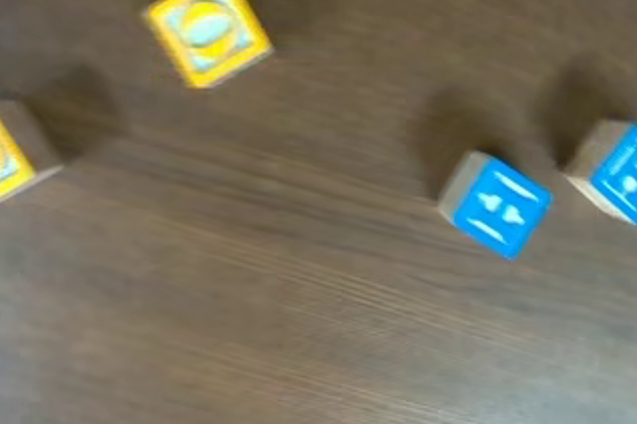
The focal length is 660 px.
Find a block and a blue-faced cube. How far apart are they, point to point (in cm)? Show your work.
Block: at (201, 21), depth ≈ 22.3 cm
Blue-faced cube: at (493, 205), depth ≈ 25.3 cm
Difference across the image ≈ 12.0 cm
Depth difference = 25.3 - 22.3 = 3.0 cm
Distance = sqrt(difference across the image^2 + depth difference^2) = sqrt(12.0^2 + 3.0^2) = 12.4 cm
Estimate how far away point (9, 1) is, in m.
0.240
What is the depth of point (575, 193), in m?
0.289
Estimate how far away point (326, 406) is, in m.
0.296
